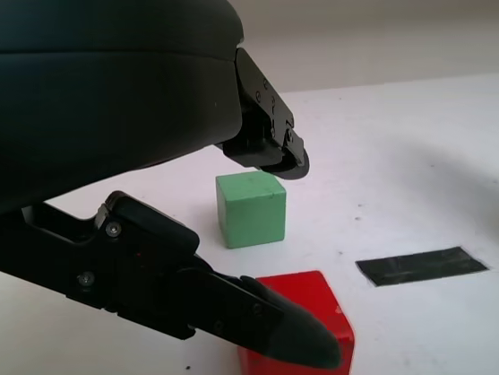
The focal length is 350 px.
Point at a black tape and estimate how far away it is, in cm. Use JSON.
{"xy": [451, 262], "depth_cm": 25.0}
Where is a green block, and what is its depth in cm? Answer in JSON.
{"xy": [251, 199], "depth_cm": 26.2}
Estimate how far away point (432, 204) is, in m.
0.305
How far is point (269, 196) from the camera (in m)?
0.263
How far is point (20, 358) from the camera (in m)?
0.214
